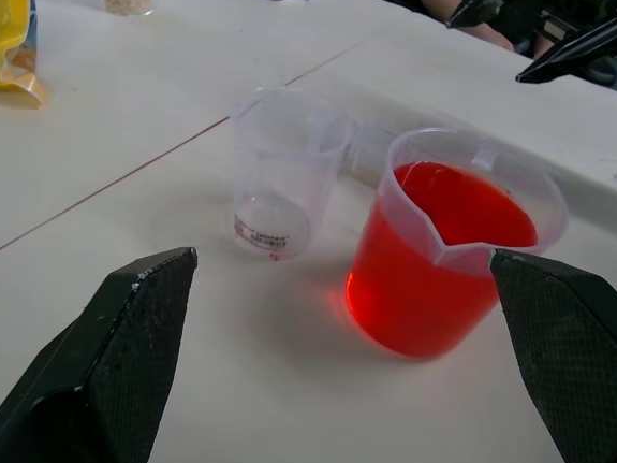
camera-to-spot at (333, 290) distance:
10.6 inches.
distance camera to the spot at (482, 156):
9.4 inches.
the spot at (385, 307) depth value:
9.0 inches.
